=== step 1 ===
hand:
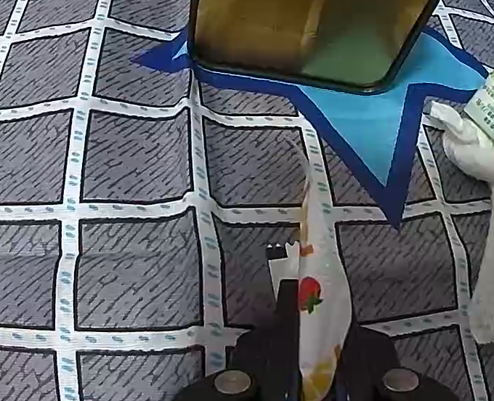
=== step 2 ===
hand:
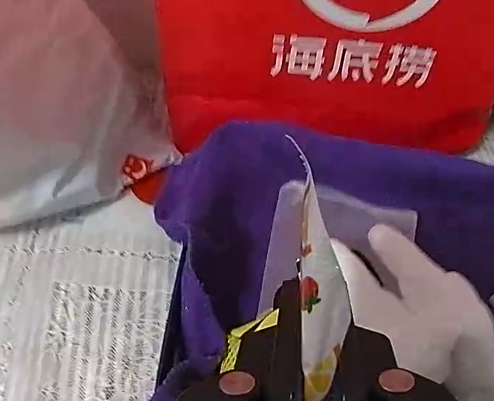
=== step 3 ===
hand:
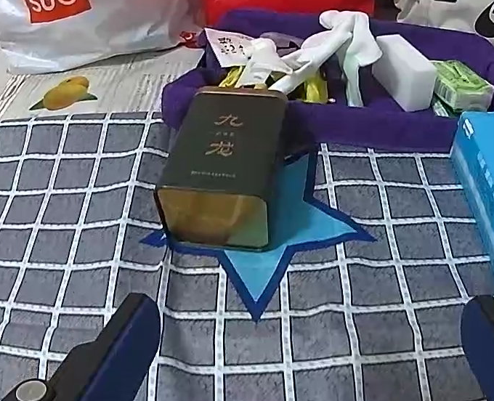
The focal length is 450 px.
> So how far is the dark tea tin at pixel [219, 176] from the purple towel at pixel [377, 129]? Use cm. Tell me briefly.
Estimated: 16.7 cm.
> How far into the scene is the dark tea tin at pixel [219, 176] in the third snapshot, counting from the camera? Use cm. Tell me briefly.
Roughly 29.9 cm.
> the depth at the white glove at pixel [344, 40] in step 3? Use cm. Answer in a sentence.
The white glove at pixel [344, 40] in step 3 sits about 38.7 cm away.
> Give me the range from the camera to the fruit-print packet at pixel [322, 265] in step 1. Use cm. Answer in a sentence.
That's 10.5 cm.
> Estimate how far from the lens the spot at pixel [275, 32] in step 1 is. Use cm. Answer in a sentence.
Its depth is about 15.0 cm.
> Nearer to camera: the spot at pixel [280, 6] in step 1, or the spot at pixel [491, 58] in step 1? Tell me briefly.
Closer: the spot at pixel [280, 6] in step 1
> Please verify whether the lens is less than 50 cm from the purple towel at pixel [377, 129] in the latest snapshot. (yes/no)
Yes
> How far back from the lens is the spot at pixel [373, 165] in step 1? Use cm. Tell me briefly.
Roughly 15.3 cm from the viewpoint.
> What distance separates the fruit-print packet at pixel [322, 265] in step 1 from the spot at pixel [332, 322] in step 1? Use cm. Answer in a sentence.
They're about 1.5 cm apart.
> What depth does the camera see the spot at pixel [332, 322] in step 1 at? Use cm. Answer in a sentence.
I'd say 9.7 cm.
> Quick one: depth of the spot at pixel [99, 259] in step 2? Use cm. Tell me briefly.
About 26.5 cm from the camera.
